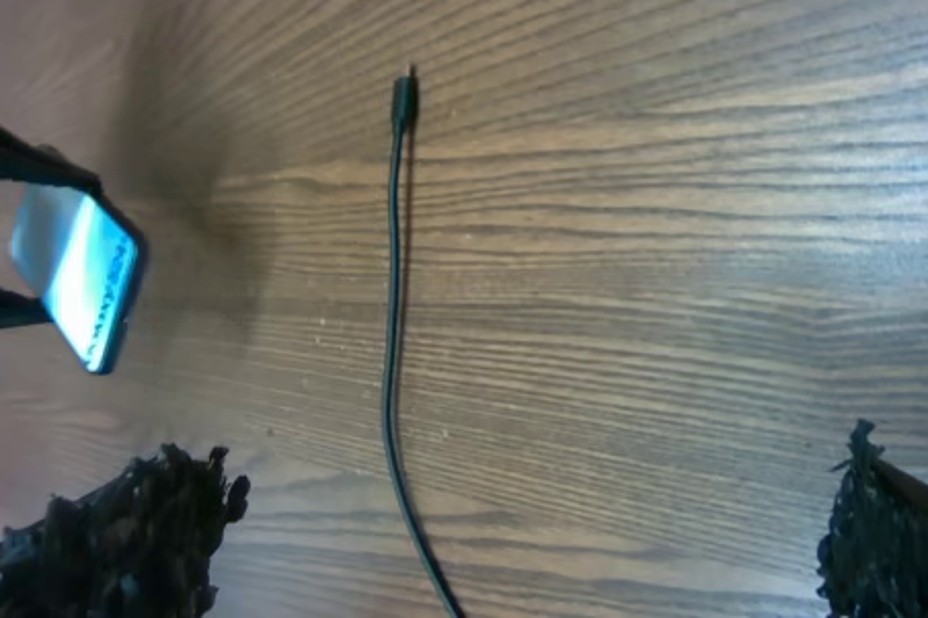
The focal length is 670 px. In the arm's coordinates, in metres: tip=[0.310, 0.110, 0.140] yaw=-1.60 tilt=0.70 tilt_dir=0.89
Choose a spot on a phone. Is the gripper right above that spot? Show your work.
Phone: pixel (79, 245)
Going straight down, the gripper lands at: (785, 341)
Gap right in the image ~ -0.333 m
Gap up in the image ~ 0.026 m
Image right, in the arm's axes = (cos(yaw), sin(yaw)) = (cos(-1.60), sin(-1.60)) = (-0.029, -1.000)
Image up, in the arm's axes = (-sin(yaw), cos(yaw)) = (1.000, -0.029)
Move = gap right * image right + gap up * image up = -0.333 * (-0.029, -1.000) + 0.026 * (1.000, -0.029) = (0.036, 0.332) m
Goal = tip + move = (0.310, 0.110) + (0.036, 0.332) = (0.346, 0.442) m
Distance to move = sqrt(0.036**2 + 0.332**2) = 0.334 m
Lined up (within 0.02 m)? 0.334 >= 0.02, so no
